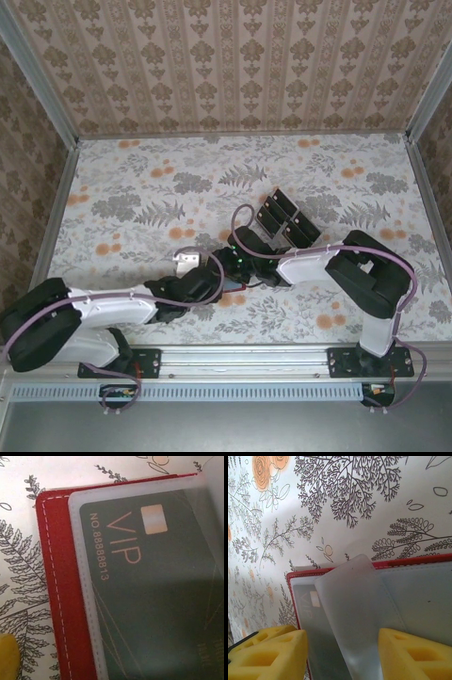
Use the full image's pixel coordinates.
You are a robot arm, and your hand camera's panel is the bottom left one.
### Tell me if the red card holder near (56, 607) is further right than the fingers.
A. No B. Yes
A

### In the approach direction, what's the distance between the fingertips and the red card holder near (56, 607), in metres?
0.006 m.

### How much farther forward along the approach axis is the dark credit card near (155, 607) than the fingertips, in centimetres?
0.6 cm.

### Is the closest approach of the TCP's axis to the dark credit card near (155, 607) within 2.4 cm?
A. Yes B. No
A

